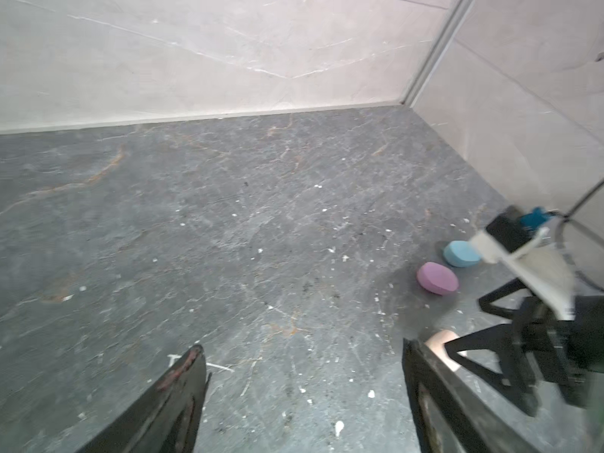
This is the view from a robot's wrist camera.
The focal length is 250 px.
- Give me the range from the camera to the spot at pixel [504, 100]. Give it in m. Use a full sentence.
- From where the picture was taken, the spot at pixel [504, 100] is about 0.607 meters away.
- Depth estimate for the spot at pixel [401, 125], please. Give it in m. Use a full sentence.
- Along the camera's viewing axis, the spot at pixel [401, 125] is 0.687 meters out.
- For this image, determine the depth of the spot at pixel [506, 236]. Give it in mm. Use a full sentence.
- The camera is separated from the spot at pixel [506, 236] by 231 millimeters.
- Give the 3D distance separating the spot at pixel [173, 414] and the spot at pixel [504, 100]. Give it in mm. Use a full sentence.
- The segment joining the spot at pixel [173, 414] and the spot at pixel [504, 100] has a length of 838 millimeters.
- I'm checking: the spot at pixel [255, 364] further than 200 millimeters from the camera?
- Yes.
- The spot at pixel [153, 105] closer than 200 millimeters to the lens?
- No.
